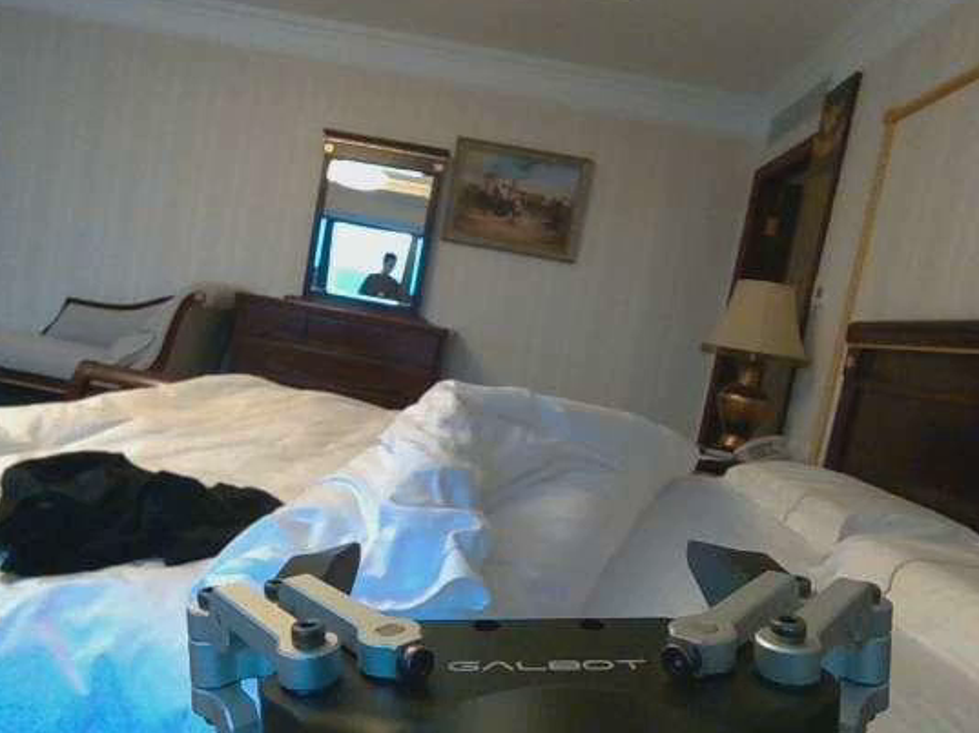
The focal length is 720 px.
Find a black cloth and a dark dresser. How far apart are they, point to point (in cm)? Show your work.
Black cloth: at (75, 511), depth ≈ 82.0 cm
Dark dresser: at (307, 345), depth ≈ 386.9 cm
Offset across the image ≈ 61.5 cm
Depth offset = 386.9 − 82.0 = 304.9 cm
Straight-line distance = √(offset across the image² + depth offset²) = √(61.5² + 304.9²) = 311.0 cm
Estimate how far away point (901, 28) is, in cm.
272.0
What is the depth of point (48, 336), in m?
4.13
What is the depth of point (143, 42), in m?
4.22
